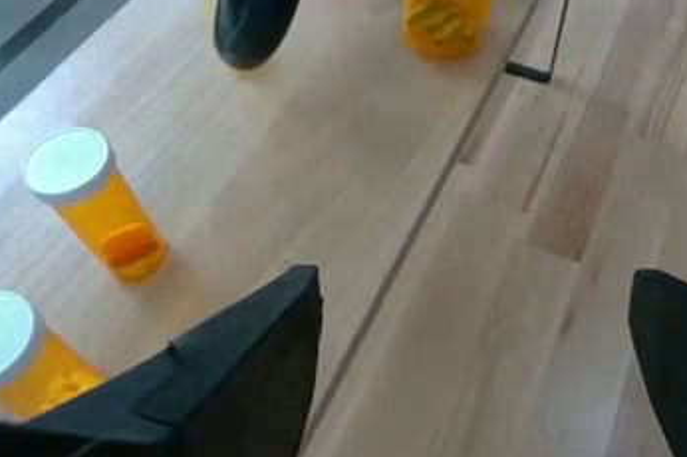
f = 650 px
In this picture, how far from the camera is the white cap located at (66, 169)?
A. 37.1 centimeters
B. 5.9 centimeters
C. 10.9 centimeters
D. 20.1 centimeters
D

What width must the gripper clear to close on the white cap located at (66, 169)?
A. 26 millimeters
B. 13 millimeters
A

